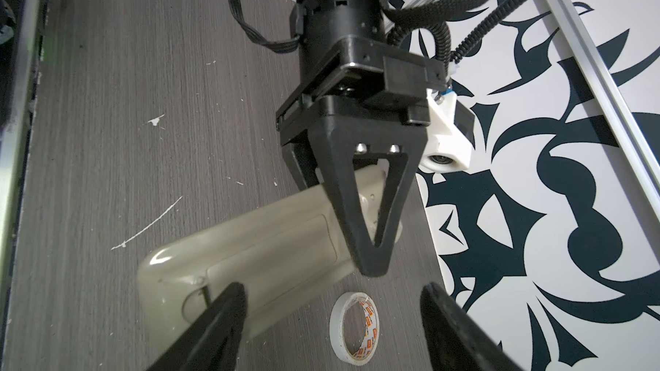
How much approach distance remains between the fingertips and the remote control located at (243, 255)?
In the gripper's forward direction, the gap from the tips to the remote control located at (243, 255) measures 14 mm.
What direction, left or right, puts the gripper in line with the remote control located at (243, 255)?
The lateral correction needed for the remote control located at (243, 255) is to the left.
